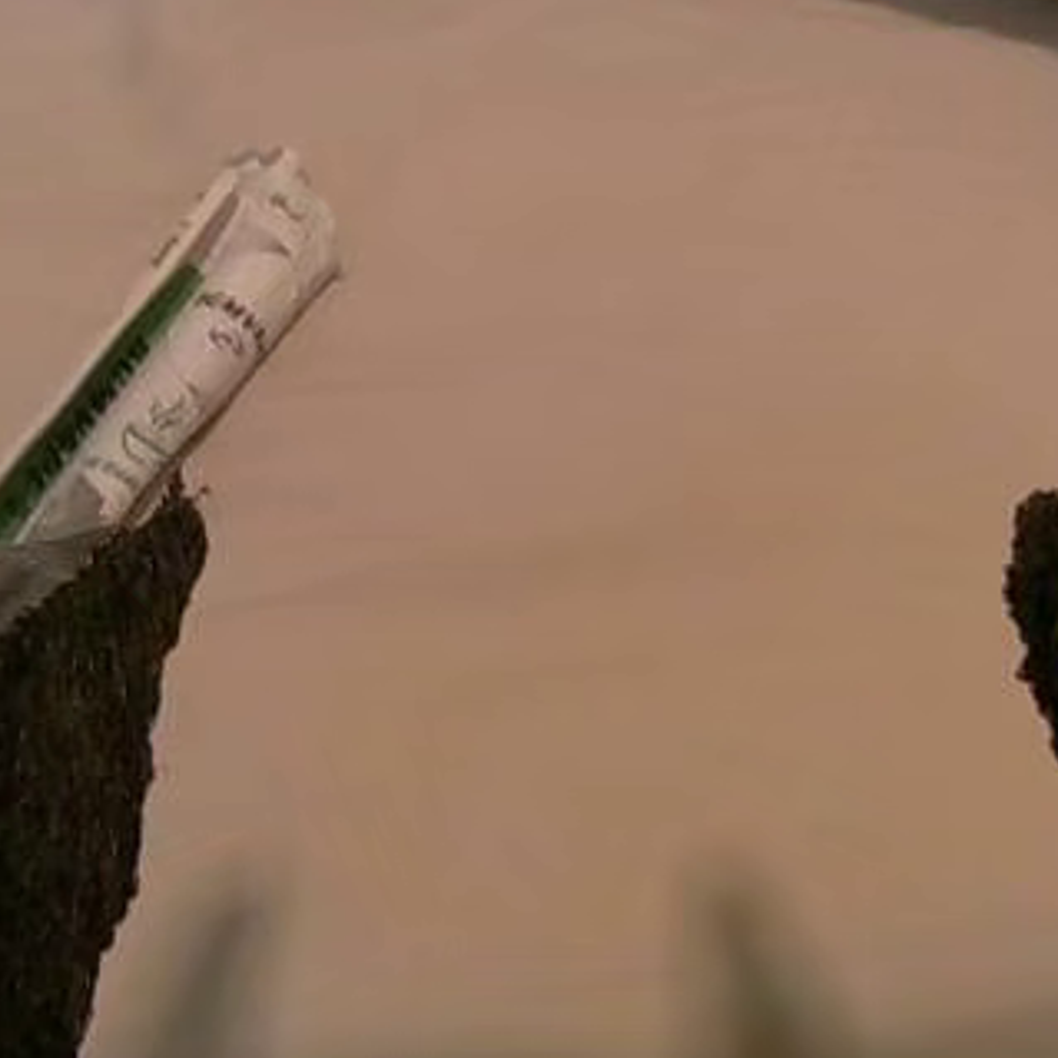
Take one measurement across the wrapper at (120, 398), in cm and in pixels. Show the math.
Real size: about 2.6 cm
Edges: (80, 366), (187, 450)
Apparent size = sqrt((187 - 80)^2 + (450 - 366)^2) = 136 px
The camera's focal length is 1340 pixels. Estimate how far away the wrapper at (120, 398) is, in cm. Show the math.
Depth = focal length * real size / apparent size = 1340 * 2.6 / 136 = 25.6 cm
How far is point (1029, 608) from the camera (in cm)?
10.9
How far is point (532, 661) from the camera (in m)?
0.231
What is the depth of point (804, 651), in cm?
23.0
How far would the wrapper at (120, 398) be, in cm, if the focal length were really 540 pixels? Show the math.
Depth = focal length * real size / apparent size = 540 * 2.6 / 136 = 10.3 cm
